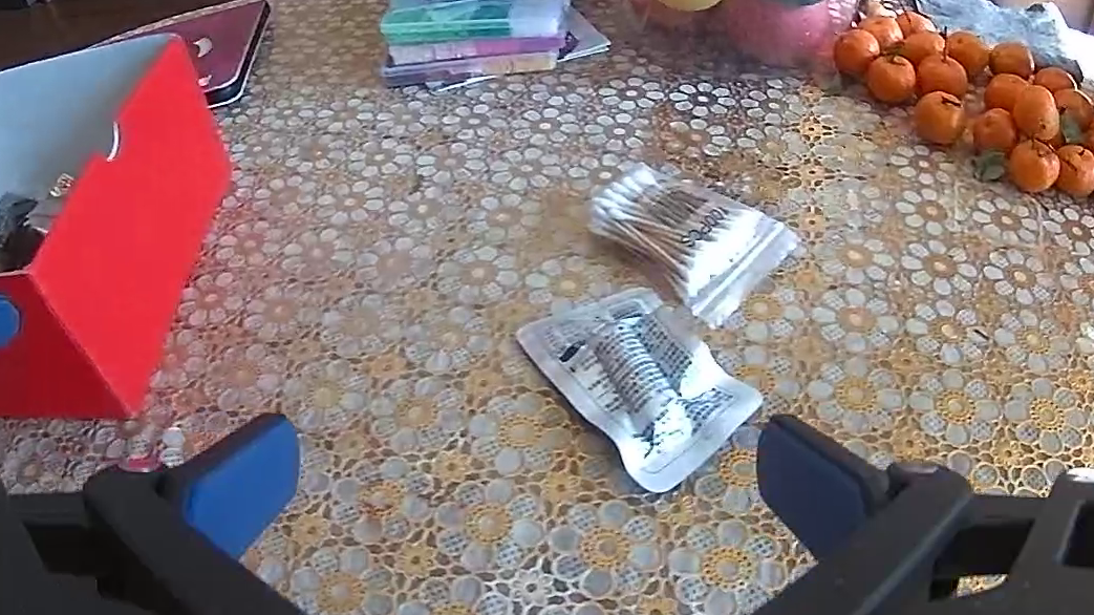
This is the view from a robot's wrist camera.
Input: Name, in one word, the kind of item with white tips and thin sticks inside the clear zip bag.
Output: Swabs
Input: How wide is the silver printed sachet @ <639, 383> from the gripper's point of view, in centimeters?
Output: 6.5 centimeters
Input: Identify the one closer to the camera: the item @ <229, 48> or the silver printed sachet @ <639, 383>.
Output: the silver printed sachet
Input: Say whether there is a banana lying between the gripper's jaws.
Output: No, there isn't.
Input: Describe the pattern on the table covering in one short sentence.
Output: It has a lacy pattern of repeated flowers.
